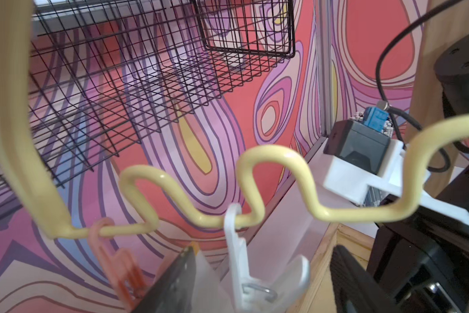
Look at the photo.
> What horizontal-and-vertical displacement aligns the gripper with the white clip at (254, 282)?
Left by 0.2 in; down by 0.4 in
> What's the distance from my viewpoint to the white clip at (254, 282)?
3.8 in
